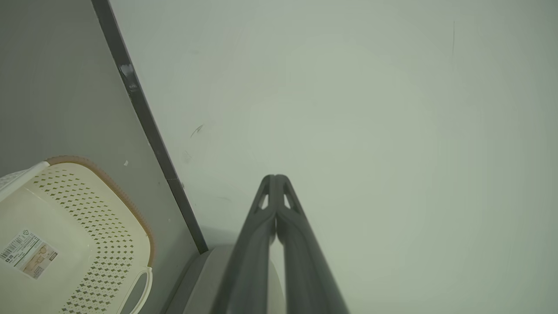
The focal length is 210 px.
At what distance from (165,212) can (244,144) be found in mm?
356

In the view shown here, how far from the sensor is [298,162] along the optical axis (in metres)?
0.624

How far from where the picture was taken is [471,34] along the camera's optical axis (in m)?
0.419

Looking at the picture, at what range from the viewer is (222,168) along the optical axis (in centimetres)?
67.5

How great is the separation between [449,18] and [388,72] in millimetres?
149

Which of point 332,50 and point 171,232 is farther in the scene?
point 171,232

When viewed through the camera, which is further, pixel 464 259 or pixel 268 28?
pixel 464 259

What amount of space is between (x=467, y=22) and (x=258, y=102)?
482mm

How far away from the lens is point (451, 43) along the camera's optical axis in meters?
0.435

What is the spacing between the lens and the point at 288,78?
1.717 feet

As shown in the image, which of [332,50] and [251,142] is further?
[251,142]

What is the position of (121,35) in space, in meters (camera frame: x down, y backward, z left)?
(-0.296, -0.530, 0.404)

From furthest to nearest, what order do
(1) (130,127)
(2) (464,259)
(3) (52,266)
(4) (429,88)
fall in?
(2) (464,259), (1) (130,127), (4) (429,88), (3) (52,266)

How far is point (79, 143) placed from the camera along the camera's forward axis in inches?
17.32

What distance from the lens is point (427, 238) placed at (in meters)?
0.683

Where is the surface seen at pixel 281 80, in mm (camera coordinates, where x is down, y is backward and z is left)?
(-174, -527, -7)

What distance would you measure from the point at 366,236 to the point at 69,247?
0.785m

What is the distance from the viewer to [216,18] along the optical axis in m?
0.485

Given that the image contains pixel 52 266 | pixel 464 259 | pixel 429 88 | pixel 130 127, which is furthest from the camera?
pixel 464 259

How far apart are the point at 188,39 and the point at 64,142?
0.348 meters

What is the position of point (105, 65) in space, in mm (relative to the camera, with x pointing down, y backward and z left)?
(-213, -514, 433)

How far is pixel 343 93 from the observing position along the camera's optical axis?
521 mm

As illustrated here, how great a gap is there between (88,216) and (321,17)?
2.066 feet
